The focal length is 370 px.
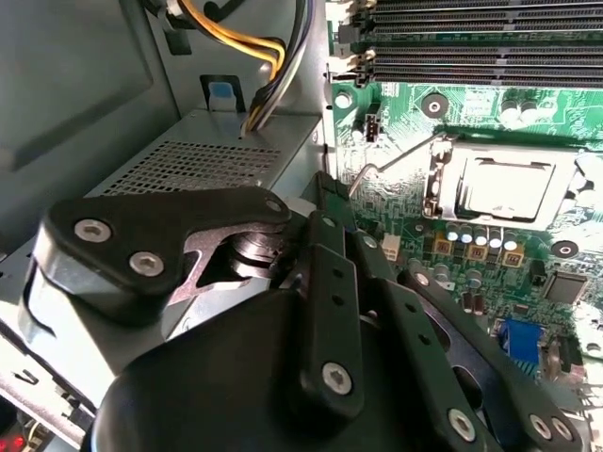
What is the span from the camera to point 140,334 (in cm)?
7.2

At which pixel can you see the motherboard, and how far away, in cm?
(405,236), 23.0 cm

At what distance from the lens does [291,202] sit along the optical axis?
0.14 m

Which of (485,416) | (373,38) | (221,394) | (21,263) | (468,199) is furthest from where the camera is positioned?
(468,199)

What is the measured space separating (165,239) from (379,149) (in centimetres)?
14.3

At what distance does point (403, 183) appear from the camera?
206mm

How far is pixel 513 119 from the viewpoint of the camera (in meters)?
0.16

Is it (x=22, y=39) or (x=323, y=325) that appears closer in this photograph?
(x=323, y=325)

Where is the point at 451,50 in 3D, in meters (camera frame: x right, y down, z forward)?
(0.061, -0.070, 0.149)

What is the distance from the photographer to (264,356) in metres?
0.07

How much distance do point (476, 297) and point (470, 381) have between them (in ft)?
0.52

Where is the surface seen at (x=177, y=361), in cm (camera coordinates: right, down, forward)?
(-2.1, 2.3, 6.2)

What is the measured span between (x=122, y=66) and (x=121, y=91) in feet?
0.04

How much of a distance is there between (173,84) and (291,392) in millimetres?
215

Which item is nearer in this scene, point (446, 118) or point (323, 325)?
point (323, 325)

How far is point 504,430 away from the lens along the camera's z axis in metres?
0.08

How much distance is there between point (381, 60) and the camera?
162 mm

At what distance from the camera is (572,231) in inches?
7.38
